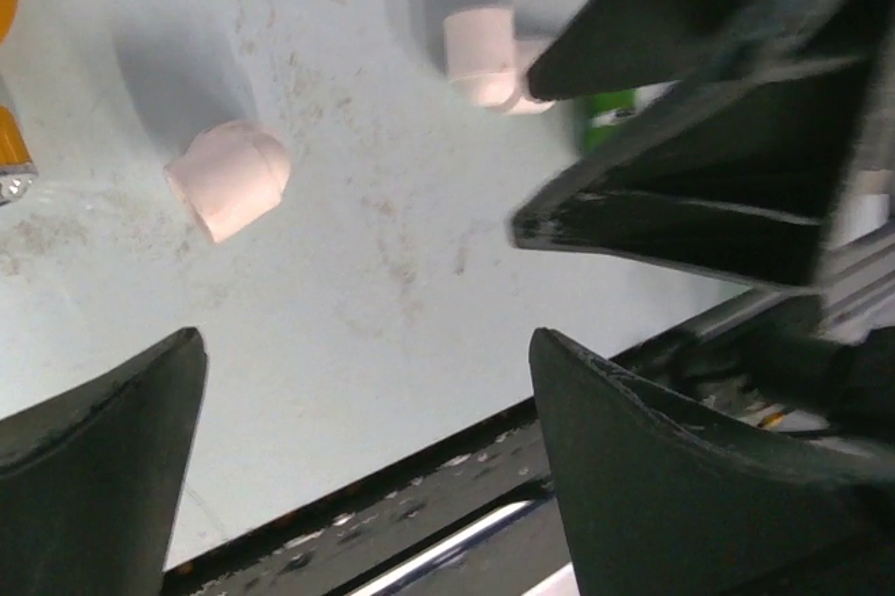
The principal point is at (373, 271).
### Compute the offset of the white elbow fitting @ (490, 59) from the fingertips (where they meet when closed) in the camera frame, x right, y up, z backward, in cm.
(5.8, 11.9, -12.7)

